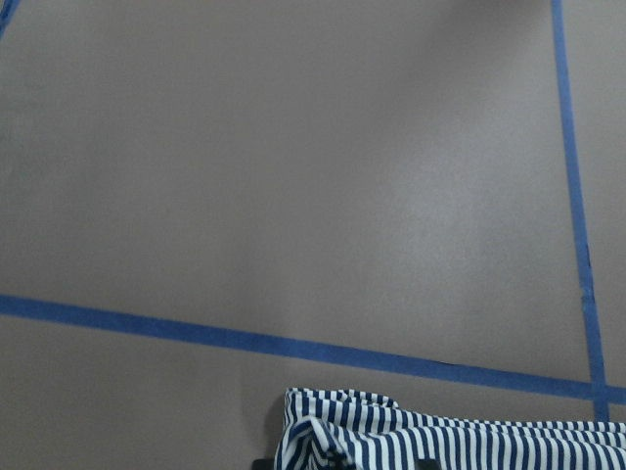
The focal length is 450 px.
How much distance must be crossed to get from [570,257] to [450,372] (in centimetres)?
11.7

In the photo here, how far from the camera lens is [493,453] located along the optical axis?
0.724 ft

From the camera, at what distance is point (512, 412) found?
25.1 cm

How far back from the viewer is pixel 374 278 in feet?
0.883

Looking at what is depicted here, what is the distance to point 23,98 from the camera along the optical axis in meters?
0.279

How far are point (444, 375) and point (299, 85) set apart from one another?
0.683ft

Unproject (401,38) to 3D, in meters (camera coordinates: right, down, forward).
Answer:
(0.067, -0.150, 0.344)

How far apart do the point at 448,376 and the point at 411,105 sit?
184 mm

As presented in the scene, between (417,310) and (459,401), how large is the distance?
0.054m

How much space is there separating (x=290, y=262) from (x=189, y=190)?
2.95 inches

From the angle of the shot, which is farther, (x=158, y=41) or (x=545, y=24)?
(x=545, y=24)

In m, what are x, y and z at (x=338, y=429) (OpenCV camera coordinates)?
(0.012, 0.090, 0.214)

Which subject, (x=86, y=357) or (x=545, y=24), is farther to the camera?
(x=545, y=24)

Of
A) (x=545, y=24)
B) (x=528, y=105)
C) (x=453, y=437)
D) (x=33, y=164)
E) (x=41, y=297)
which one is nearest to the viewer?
(x=453, y=437)

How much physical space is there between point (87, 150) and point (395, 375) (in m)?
0.223

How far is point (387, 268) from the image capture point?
10.74 inches

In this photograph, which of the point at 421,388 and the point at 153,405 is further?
the point at 421,388

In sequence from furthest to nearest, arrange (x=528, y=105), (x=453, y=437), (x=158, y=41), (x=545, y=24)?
(x=545, y=24), (x=528, y=105), (x=158, y=41), (x=453, y=437)

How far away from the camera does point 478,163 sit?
1.021 ft

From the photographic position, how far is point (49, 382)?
0.735 ft

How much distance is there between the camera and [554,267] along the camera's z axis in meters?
0.290

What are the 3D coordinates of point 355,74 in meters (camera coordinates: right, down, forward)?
(0.030, -0.116, 0.324)

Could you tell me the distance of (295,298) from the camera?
258 mm
